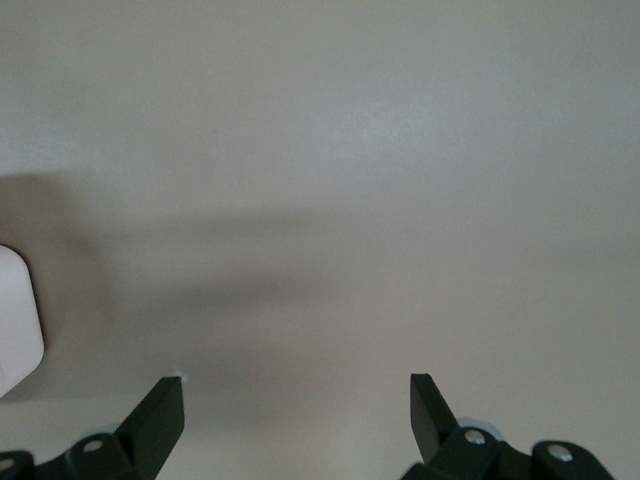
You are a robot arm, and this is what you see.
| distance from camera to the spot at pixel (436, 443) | 12 centimetres. |
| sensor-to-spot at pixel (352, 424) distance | 59 centimetres. |
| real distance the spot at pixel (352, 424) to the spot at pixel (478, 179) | 41 centimetres. |
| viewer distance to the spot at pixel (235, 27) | 49 centimetres. |
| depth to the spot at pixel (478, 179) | 52 centimetres. |
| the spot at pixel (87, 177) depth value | 52 centimetres. |
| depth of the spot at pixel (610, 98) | 50 centimetres. |
